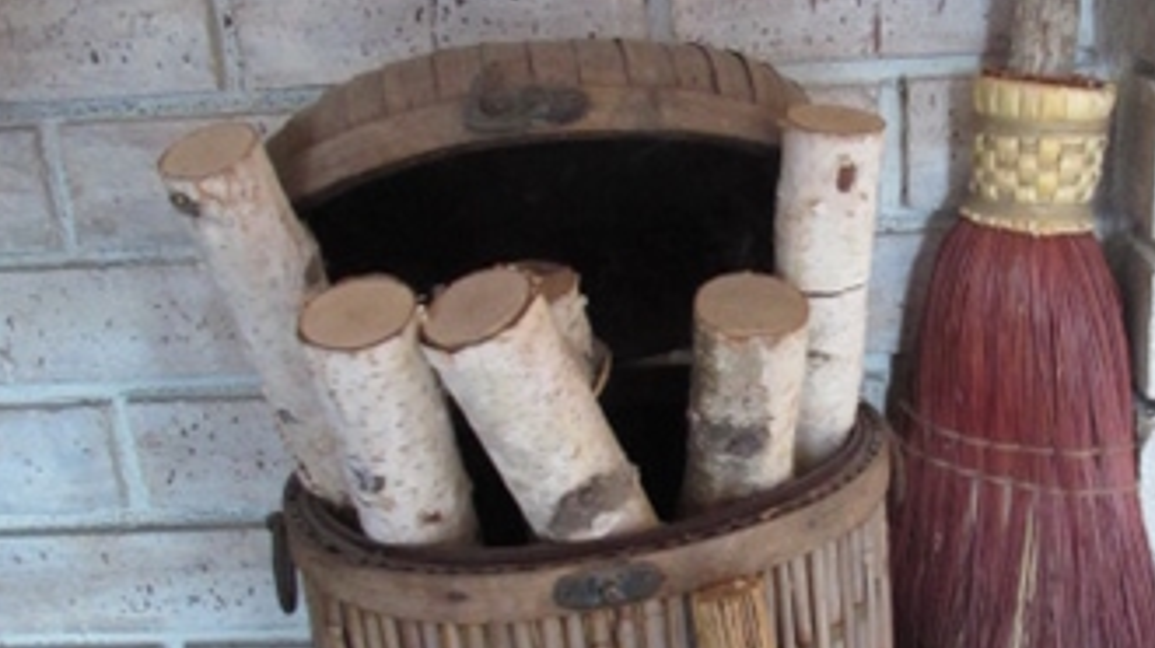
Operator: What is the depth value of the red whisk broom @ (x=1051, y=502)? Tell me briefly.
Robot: Somewhere near 100.2 cm.
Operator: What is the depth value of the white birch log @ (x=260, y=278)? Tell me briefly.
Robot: Somewhere near 85.7 cm.
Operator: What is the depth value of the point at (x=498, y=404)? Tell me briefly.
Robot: Somewhere near 80.5 cm.
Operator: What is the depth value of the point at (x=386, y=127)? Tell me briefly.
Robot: Somewhere near 88.3 cm.
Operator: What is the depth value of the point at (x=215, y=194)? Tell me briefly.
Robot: Somewhere near 83.2 cm.
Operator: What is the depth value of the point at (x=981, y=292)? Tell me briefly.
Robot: Somewhere near 99.7 cm.
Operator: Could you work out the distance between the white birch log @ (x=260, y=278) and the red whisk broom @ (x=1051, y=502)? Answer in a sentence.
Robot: The distance is about 36.1 cm.
